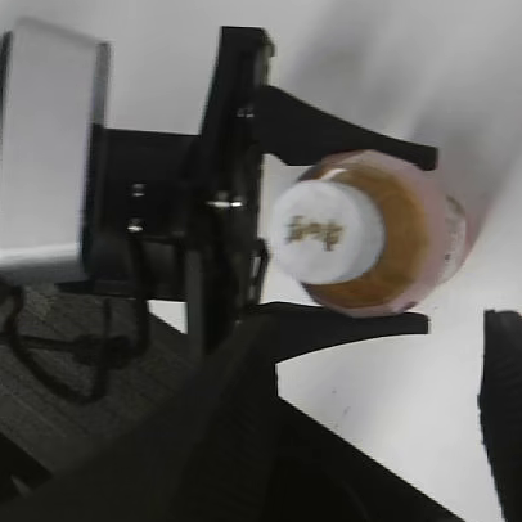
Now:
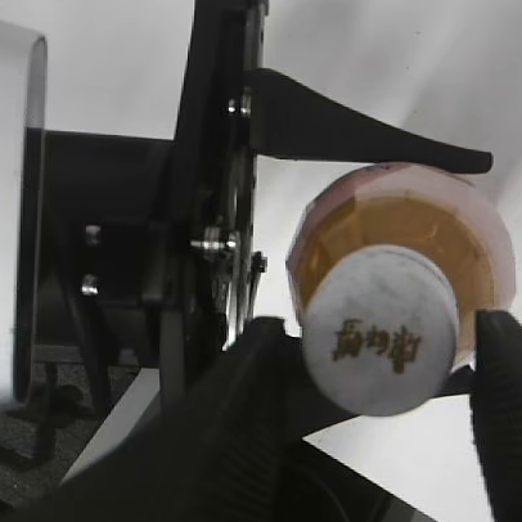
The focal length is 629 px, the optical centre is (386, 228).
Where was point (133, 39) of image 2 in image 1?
[185, 89]
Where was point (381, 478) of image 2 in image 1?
[396, 467]
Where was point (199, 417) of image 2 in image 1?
on the gripper
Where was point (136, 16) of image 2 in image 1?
[188, 71]
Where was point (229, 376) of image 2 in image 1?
on the gripper
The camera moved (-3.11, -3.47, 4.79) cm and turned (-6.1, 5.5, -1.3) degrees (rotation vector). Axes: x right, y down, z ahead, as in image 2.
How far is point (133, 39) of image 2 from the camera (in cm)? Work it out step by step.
Same point in image 1: (185, 89)
Lens distortion: small
Corrected for the turn = (185, 89) rotated by (6.1, -5.5, 1.3) degrees = (113, 4)
Disparity in y = 4 - 39 = -35 px
Pixels from centre = 4 - 228 = -224 px
Depth = (focal length × move down - pixels from centre × move ahead) / disparity = (629 × (-3.47) - (-224) × 4.79) / (-35) = (-2182.63 - (-1072.96)) / (-35) = -1109.67 / (-35) = 31.7 cm
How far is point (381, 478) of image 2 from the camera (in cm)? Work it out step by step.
Same point in image 1: (396, 467)
Lens distortion: small
Corrected for the turn = (396, 467) rotated by (6.1, -5.5, 1.3) degrees = (332, 393)
Disparity in y = 393 - 478 = -85 px
Pixels from centre = 393 - 228 = 165 px
Depth = (focal length × move down - pixels from centre × move ahead) / disparity = (629 × (-3.47) - 165 × 4.79) / (-85) = (-2182.63 - 790.35) / (-85) = -2972.98 / (-85) = 35.0 cm
